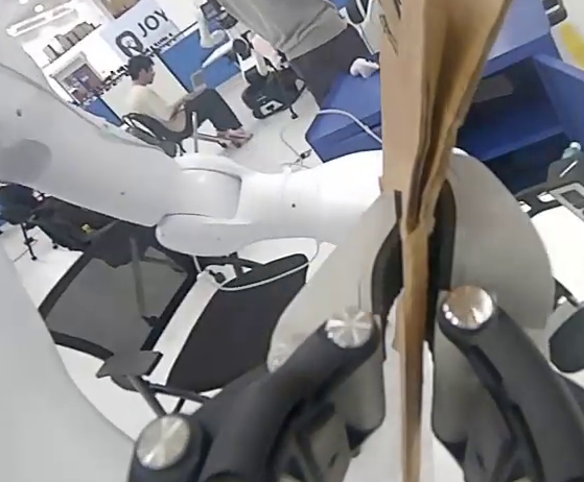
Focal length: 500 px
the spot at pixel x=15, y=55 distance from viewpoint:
45 centimeters
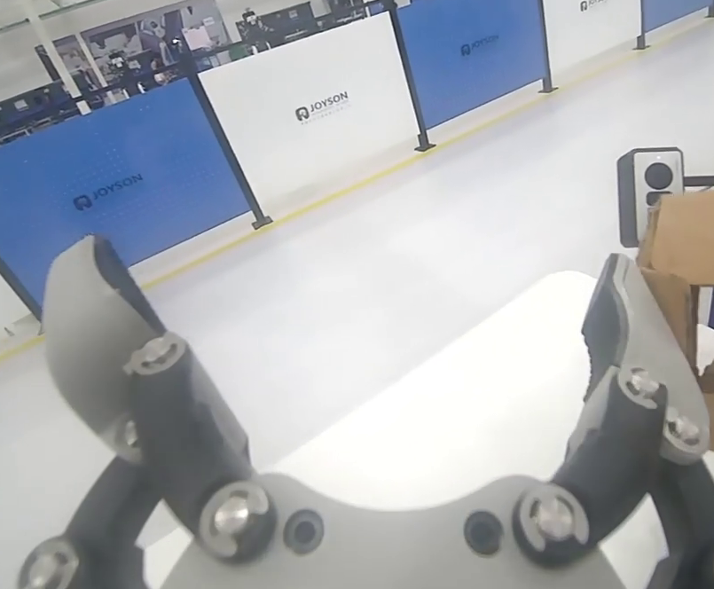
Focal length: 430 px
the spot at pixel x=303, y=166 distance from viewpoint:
317 centimeters
